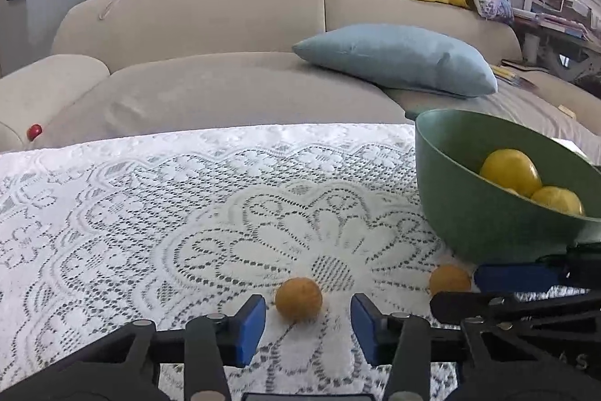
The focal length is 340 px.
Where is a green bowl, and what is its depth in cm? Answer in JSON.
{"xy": [485, 222], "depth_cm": 19.5}
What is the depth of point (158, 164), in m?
0.346
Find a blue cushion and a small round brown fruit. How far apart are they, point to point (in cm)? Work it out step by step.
Blue cushion: at (395, 57), depth: about 63.2 cm
Small round brown fruit: at (300, 299), depth: about 18.7 cm
Offset in the image plane: about 43.2 cm
Depth offset = 63.2 - 18.7 = 44.5 cm
Distance = sqrt(offset in the image plane^2 + depth offset^2) = sqrt(43.2^2 + 44.5^2) = 62.0 cm
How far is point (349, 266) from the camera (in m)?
0.236
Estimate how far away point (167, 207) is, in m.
0.281
